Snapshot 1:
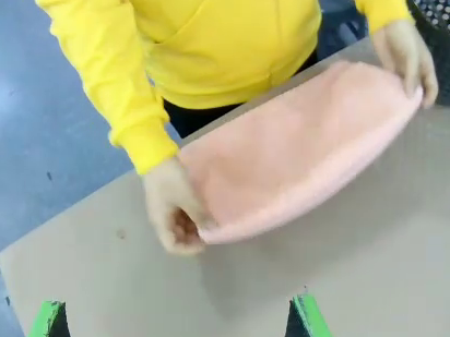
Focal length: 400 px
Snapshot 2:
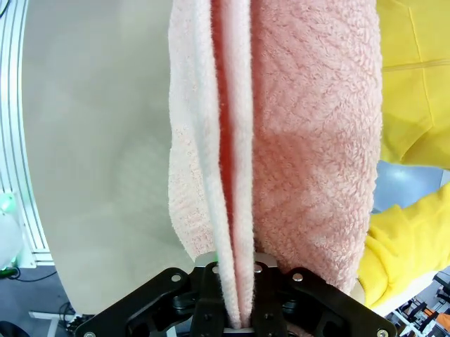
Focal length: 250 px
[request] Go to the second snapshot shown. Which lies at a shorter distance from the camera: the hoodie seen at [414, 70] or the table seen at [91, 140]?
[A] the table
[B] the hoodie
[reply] [B] the hoodie
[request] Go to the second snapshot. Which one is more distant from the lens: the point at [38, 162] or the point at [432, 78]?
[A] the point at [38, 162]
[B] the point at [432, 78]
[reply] [A] the point at [38, 162]
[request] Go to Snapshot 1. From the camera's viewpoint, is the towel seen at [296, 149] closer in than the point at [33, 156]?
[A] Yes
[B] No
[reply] [A] Yes
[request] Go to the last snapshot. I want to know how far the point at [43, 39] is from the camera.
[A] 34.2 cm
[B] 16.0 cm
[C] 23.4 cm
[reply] [A] 34.2 cm
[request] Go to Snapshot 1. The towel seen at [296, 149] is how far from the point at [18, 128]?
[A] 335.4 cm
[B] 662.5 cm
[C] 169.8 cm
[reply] [C] 169.8 cm
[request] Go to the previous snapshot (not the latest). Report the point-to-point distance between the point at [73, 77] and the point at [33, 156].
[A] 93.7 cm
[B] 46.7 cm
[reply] [B] 46.7 cm
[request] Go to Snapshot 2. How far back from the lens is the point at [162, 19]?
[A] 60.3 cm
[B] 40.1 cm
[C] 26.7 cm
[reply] [B] 40.1 cm
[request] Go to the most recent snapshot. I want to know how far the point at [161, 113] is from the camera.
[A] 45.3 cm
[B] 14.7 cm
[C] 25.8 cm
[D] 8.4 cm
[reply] [A] 45.3 cm
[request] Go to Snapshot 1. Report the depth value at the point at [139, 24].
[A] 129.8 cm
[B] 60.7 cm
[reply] [B] 60.7 cm
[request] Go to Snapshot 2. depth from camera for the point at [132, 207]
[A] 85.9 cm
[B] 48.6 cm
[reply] [B] 48.6 cm
